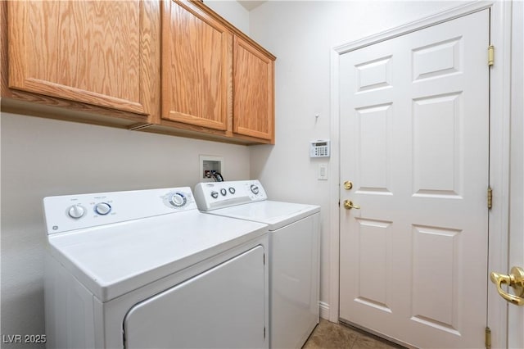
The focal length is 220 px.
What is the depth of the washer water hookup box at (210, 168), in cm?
189.5
